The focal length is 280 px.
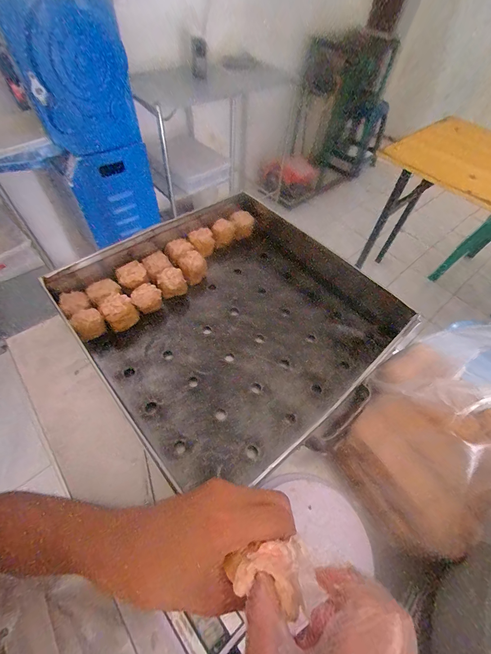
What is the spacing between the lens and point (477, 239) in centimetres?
158.9

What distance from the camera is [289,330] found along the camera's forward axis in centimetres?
48.5

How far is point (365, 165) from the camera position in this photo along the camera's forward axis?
7.914 ft

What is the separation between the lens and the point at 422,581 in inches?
11.56

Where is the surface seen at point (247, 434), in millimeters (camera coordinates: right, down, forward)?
(3, 147, 384)

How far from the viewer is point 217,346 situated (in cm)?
46.4

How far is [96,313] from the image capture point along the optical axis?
0.411m

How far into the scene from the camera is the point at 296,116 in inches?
81.30

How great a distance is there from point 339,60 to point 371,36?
0.245m

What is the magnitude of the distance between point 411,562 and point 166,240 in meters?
0.559

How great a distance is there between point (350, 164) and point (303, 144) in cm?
47.0

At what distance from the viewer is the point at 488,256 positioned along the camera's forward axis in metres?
1.901

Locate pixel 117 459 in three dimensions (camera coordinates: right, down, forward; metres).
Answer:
(-0.167, 0.173, 0.366)

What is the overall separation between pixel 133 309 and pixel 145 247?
0.385 ft

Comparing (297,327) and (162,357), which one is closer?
(162,357)

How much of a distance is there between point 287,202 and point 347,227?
50.4 cm

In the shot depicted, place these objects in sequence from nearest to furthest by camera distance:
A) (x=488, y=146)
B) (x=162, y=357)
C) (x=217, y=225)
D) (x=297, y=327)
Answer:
(x=162, y=357), (x=297, y=327), (x=217, y=225), (x=488, y=146)

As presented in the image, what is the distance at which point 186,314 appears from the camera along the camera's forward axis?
1.619ft

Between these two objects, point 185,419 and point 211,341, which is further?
point 211,341

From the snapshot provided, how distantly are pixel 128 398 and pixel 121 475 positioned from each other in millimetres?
95

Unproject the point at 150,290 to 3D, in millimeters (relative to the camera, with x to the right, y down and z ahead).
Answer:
(-152, -58, 452)

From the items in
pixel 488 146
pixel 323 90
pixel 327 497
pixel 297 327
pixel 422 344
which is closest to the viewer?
pixel 327 497

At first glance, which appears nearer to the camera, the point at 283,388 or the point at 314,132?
the point at 283,388
